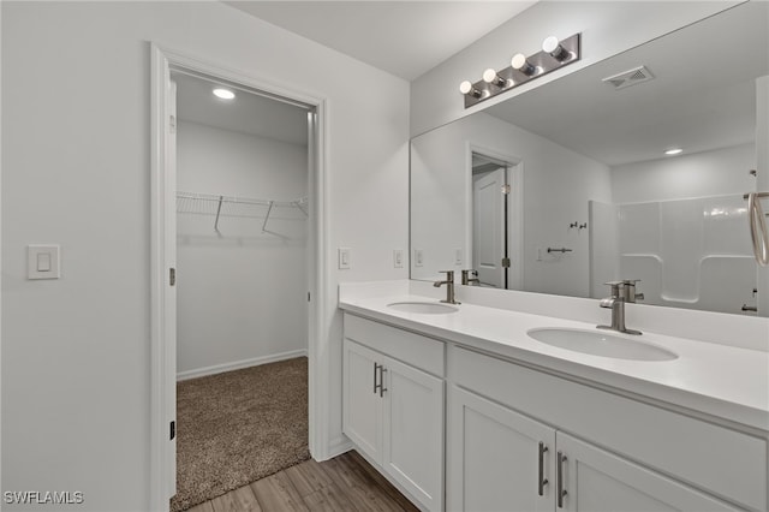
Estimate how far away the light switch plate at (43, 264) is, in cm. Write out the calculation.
Edges: (43, 244), (43, 280)
Physical span ~ 12.8 cm
Apparent span = 280 - 244 = 36 px
Focal length ~ 320 px
Distance = focal length * physical span / apparent span = 320 * 12.8 / 36 = 113.8 cm
